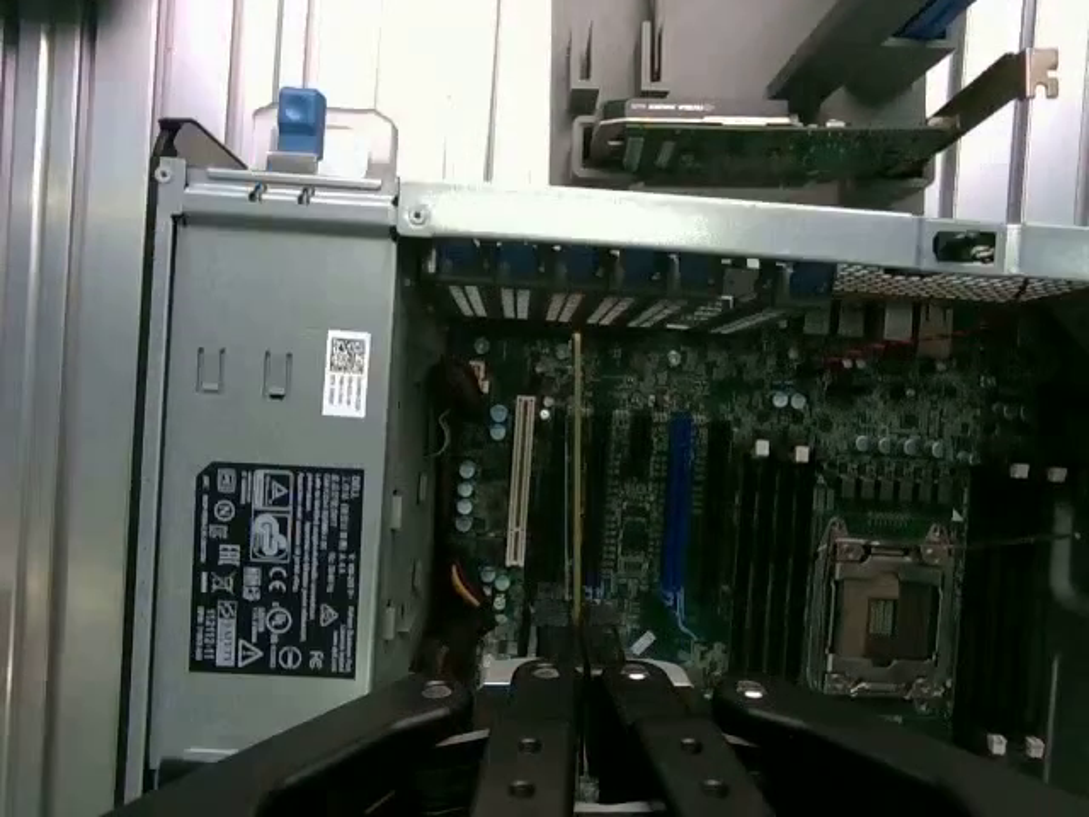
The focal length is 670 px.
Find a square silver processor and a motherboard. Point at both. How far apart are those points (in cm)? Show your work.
Square silver processor: pixel (882, 596), depth ≈ 35.6 cm
Motherboard: pixel (773, 511), depth ≈ 35.4 cm
Gap in the image plane ≈ 7.5 cm
Depth gap = 35.6 − 35.4 = 0.2 cm
Distance = √(gap in the image plane² + depth gap²) = √(7.5² + 0.2²) = 7.5 cm
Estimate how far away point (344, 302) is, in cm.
20.3
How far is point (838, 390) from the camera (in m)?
0.357
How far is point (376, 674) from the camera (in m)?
0.214
